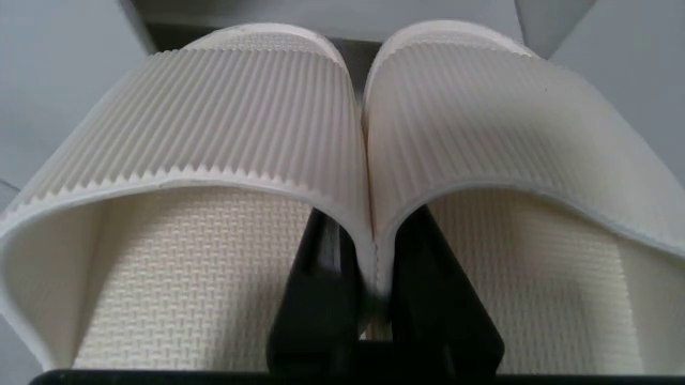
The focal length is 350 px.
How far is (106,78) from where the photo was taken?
23.2 centimetres

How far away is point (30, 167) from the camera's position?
0.350 m
